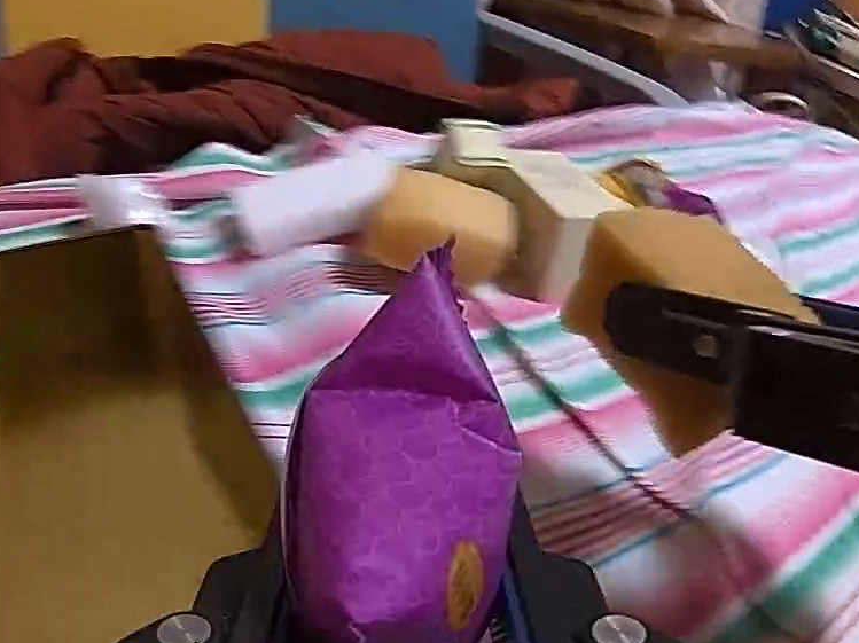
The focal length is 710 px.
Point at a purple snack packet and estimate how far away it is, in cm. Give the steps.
Position in the image: (404, 459)
Endpoints: (283, 489), (510, 515)
Apparent size = sqrt((510 - 283)^2 + (515 - 489)^2) = 228 px
Actual size: about 2.9 cm
Distance from the camera = focal length * actual size / apparent size = 710 * 2.9 / 228 = 9.0 cm
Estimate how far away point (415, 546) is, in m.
0.08
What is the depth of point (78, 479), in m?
0.24
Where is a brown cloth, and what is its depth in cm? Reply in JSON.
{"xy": [47, 111], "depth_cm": 53.8}
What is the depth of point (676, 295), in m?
0.16
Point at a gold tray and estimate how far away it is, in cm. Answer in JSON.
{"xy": [130, 469], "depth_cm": 24.8}
